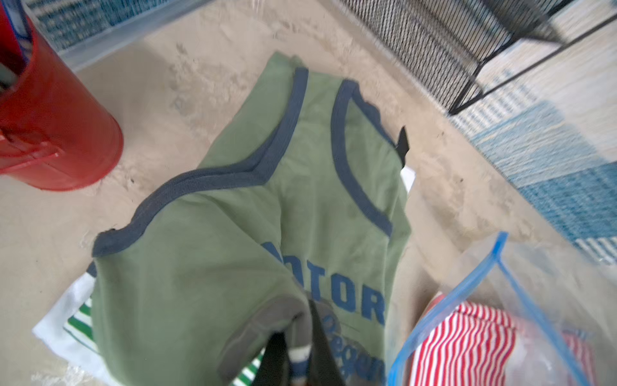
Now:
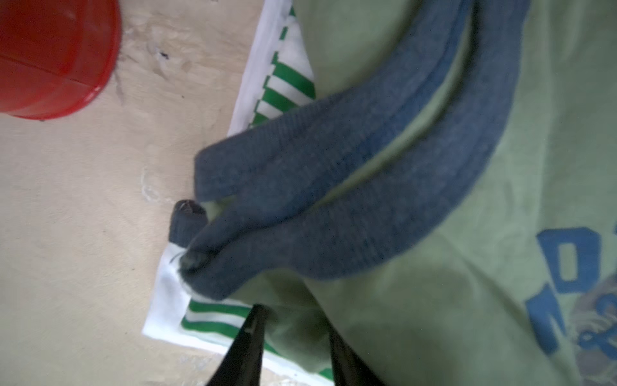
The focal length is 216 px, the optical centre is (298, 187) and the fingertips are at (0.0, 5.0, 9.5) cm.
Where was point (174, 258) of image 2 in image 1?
[83, 285]
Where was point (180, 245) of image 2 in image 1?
[92, 275]
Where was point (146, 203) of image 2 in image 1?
[78, 249]
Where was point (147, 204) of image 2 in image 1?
[78, 250]
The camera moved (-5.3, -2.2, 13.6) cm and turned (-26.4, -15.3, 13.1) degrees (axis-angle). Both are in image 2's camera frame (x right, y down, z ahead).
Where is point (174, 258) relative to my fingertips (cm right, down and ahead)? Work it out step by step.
In image 1: (83, 285)
Lens distortion: small
Without the rotation = (83, 285) rotated by (26.4, 15.3, -13.1) degrees = (200, 201)
Disparity in y = 201 − 258 = -57 px
Pixels from centre = 201 − 187 = 14 px
Depth = (focal length × move down − pixels from centre × move ahead) ÷ disparity = (216 × (-2.2) − 14 × 13.6) ÷ (-57) = (-475.2 − 190.4) ÷ (-57) = -665.6 ÷ (-57) = 11.7 cm
Right of the camera ≈ -6.7 cm
Down from the camera ≈ 3.6 cm
Offset = (right, down, depth) − fingertips = (-6.7, 3.6, 11.7) − (0.0, 5.0, 9.5) = (-6.7, -1.4, 2.2) cm
Between the fingers? no
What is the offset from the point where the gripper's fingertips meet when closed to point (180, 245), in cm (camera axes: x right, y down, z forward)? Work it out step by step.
In image 1: (92, 275)
Lens distortion: small, but non-square pixels can throw off triangulation
Depth ≈ 11.1 cm
Right of the camera ≈ -6.1 cm
Down from the camera ≈ 2.8 cm
Offset = (right, down, depth) − fingertips = (-6.1, 2.8, 11.1) − (0.0, 5.0, 9.5) = (-6.1, -2.2, 1.6) cm
Between the fingers? no
